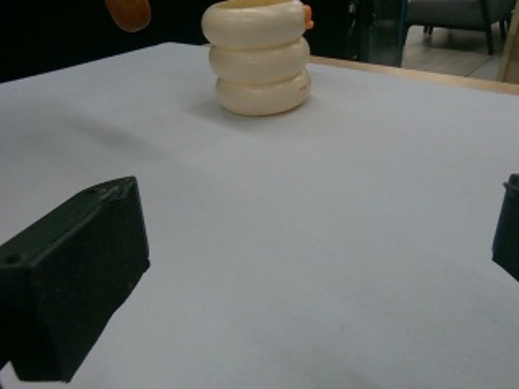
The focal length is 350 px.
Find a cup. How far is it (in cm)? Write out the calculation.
Position in the image: (263, 62)
Edges: (210, 57), (308, 57)
Span in pixels = 308 - 210 = 98 px
True span ≈ 9.7 cm
Depth = focal length · true span / span in pixels = 350 · 9.7 / 98 = 34.6 cm
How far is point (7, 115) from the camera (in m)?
0.42
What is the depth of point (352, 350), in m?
0.15
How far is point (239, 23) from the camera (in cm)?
30.6
